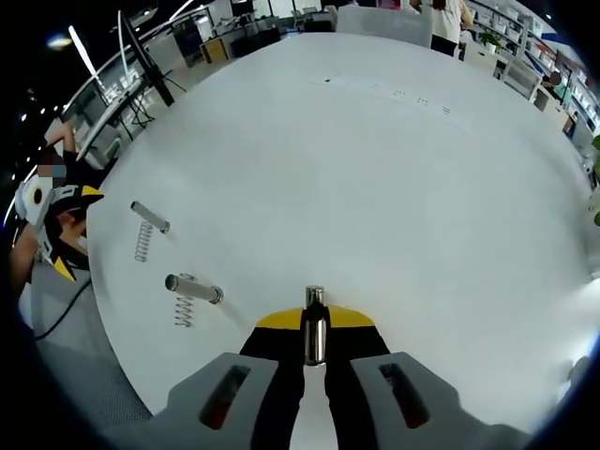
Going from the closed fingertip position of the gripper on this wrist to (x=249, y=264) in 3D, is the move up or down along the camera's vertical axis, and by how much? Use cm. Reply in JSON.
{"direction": "up", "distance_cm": 2.5}

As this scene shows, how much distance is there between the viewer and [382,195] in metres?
0.174

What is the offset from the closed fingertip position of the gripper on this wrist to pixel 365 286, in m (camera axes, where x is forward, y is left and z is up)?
(0.015, -0.039, 0.013)

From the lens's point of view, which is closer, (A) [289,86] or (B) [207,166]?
(B) [207,166]

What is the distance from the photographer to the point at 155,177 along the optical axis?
0.255 m

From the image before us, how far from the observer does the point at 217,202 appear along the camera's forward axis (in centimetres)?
20.0

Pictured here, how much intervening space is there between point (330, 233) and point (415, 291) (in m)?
0.085

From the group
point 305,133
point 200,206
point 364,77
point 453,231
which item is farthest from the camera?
point 364,77

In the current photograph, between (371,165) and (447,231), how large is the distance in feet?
0.329

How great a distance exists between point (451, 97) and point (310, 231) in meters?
0.381

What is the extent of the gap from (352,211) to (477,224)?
0.433ft

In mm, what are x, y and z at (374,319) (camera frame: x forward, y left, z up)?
(128, -49, -72)

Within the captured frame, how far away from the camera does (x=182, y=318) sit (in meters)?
0.145

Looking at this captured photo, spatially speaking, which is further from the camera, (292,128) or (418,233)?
(292,128)

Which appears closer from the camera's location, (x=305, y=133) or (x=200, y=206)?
(x=200, y=206)

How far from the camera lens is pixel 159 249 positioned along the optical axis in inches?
7.29

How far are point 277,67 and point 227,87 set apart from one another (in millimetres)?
137

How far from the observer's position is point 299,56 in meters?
0.424

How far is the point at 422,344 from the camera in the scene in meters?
0.110

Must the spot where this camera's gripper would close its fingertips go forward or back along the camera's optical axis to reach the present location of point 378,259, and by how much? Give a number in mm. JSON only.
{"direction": "forward", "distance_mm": 23}

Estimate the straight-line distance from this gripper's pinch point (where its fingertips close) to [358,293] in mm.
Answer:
37

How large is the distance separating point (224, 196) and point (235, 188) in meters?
0.015

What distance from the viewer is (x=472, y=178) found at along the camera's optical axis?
16.7cm

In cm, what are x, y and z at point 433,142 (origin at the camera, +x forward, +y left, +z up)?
(19.9, -15.8, 10.0)

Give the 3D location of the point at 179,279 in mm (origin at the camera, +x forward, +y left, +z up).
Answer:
(104, 83, -37)

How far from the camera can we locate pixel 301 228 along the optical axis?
17.1 centimetres

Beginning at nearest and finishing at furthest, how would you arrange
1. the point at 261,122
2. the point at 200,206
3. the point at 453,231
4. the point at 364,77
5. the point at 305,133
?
the point at 453,231, the point at 200,206, the point at 305,133, the point at 261,122, the point at 364,77
